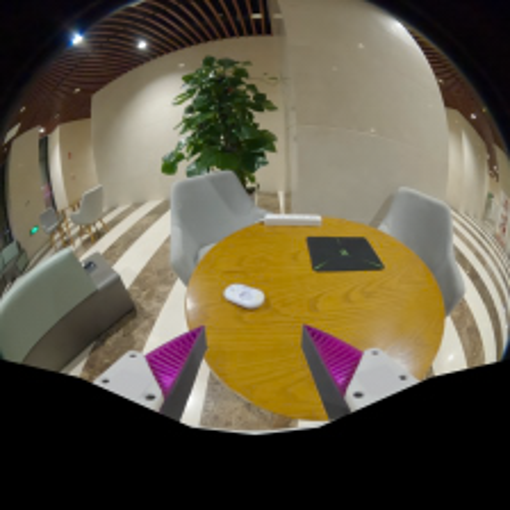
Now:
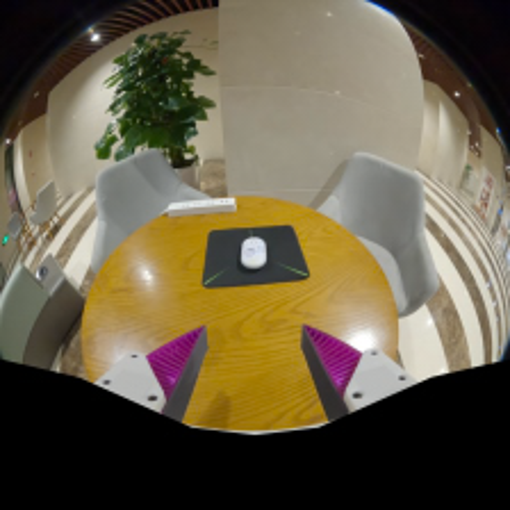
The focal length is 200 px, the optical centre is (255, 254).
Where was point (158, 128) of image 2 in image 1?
[227, 153]
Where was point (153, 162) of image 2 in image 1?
[229, 183]
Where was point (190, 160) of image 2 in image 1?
[251, 188]
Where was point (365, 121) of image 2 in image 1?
[405, 160]
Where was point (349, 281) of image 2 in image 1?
[409, 272]
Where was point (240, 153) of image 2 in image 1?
[310, 184]
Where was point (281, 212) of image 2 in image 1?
[354, 229]
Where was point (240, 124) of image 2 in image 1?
[311, 158]
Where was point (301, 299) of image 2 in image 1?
[382, 280]
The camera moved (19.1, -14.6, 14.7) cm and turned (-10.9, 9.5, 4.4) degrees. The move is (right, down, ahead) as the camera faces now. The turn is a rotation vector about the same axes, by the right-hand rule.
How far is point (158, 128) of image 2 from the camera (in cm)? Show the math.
Match in image 1: (227, 153)
Lens distortion: too large to triangulate
Depth by eye ≈ 116.5 cm
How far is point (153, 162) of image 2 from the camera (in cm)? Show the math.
Match in image 1: (229, 183)
Lens distortion: too large to triangulate
Depth by eye ≈ 102.0 cm
